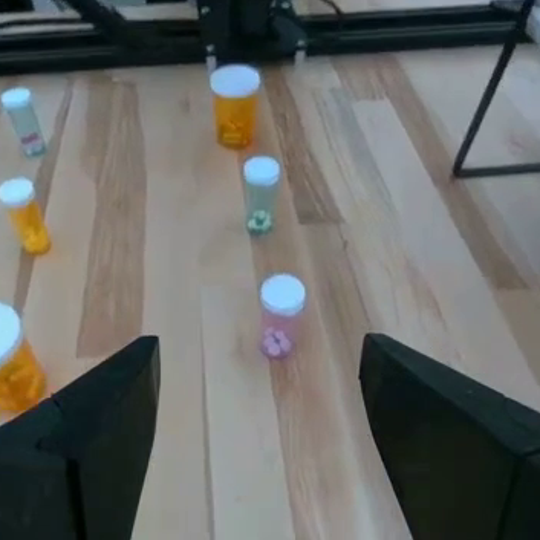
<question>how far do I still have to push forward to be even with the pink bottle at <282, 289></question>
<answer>About 18 cm.</answer>
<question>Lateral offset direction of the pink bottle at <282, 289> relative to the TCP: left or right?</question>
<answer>Right.</answer>
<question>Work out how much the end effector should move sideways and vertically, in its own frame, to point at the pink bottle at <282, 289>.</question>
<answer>Right: 3 cm, down: 6 cm.</answer>
